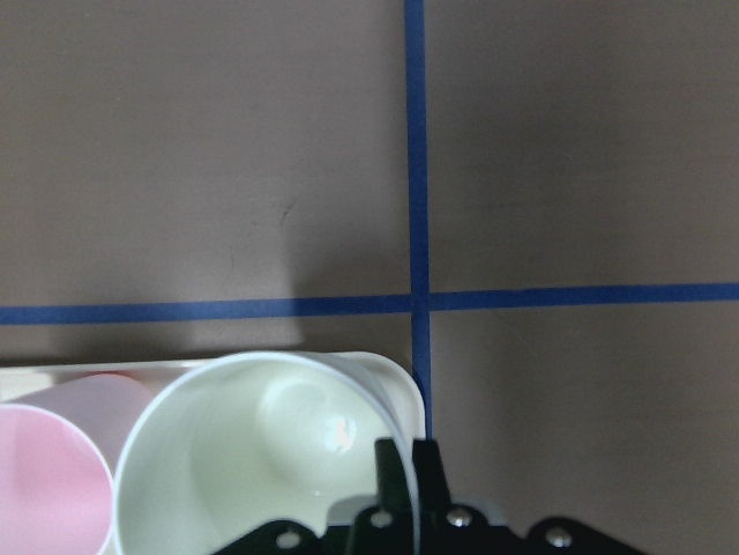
Question: Checking: how far is the spot at pixel (298, 152) from my camera right now?
1) 3 in
2) 6 in
3) 11 in
Answer: 3) 11 in

Question: Say how much deeper the spot at pixel (497, 185) sits than the spot at pixel (266, 369).
1) 6 in
2) 10 in
3) 3 in
Answer: 3) 3 in

Question: How far off is the spot at pixel (266, 369) from the spot at pixel (641, 264)?
1) 8 in
2) 15 in
Answer: 1) 8 in

Question: Using depth, how far is the spot at pixel (497, 185) from the spot at pixel (221, 21)?
1) 6 in
2) 2 in
3) 3 in
4) 4 in
Answer: 1) 6 in

Question: What's the z-distance of the spot at pixel (641, 264) from the camera?
1) 11 in
2) 6 in
Answer: 1) 11 in

Question: Looking at this photo, would you say the spot at pixel (267, 370) is nearer to the camera than the spot at pixel (221, 21)?
1) No
2) Yes
Answer: 2) Yes

Question: So how far away from us is the spot at pixel (478, 64) in this picture?
1) 16 in
2) 11 in
3) 5 in
4) 8 in
Answer: 2) 11 in

